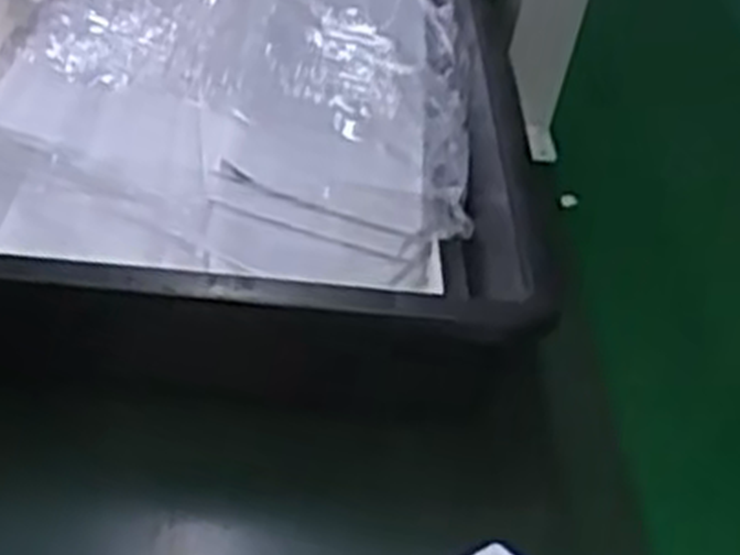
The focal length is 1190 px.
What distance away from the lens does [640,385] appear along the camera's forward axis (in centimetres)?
120.3

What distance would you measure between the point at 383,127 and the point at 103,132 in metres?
0.15

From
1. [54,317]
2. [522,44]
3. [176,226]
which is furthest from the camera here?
[522,44]

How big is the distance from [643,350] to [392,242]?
633 mm

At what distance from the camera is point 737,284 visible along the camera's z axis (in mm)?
1149

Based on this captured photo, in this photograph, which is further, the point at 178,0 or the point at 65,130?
the point at 178,0

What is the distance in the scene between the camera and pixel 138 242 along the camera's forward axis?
0.58 metres

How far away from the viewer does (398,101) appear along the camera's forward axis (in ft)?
2.13

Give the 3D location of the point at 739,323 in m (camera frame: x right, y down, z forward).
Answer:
(0.334, 0.043, 1.164)

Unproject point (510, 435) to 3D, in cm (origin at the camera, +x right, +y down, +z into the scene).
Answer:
(6.0, 6.9, 53.5)

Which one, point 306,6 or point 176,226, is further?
point 306,6

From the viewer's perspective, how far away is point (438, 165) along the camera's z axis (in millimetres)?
685

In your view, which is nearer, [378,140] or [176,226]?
[176,226]

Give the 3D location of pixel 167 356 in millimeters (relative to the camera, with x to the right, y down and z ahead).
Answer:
(-88, 34, 512)

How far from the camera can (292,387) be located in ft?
1.72

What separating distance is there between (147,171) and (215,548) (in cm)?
19.8

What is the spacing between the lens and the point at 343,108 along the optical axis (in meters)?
0.64

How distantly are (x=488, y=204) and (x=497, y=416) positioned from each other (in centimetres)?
18.4

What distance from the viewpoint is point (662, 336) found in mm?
1188

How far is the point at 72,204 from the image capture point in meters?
0.59

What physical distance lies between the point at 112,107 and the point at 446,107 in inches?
7.55

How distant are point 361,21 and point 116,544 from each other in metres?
0.33

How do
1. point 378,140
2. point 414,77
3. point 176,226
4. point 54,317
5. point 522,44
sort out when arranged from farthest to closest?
1. point 522,44
2. point 414,77
3. point 378,140
4. point 176,226
5. point 54,317
